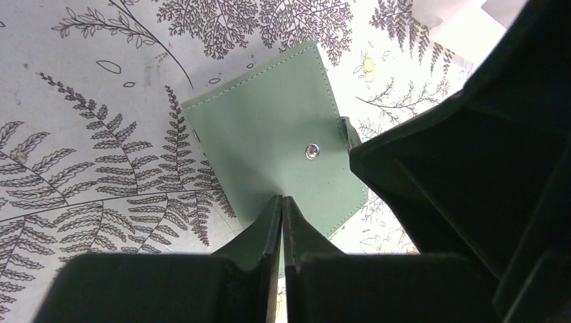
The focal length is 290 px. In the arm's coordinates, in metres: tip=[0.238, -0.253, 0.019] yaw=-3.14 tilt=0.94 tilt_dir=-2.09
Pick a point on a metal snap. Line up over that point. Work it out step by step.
Metal snap: pixel (312, 151)
Spot straight below the gripper: (282, 200)
Error right in the picture ~ 0.015 m
Error up in the picture ~ 0.025 m
Picture right, in the arm's axes = (cos(yaw), sin(yaw)) = (cos(-3.14), sin(-3.14)) = (-1.000, -0.002)
Picture up, in the arm's axes = (-sin(yaw), cos(yaw)) = (0.002, -1.000)
Move = error right * picture right + error up * picture up = 0.015 * (-1.000, -0.002) + 0.025 * (0.002, -1.000) = (-0.015, -0.025) m
Target = tip + move = (0.238, -0.253) + (-0.015, -0.025) = (0.223, -0.278) m
Distance to move = sqrt((-0.015)**2 + (-0.025)**2) = 0.029 m
Lined up before the move (within 0.02 m)? 0.029 >= 0.02, so no
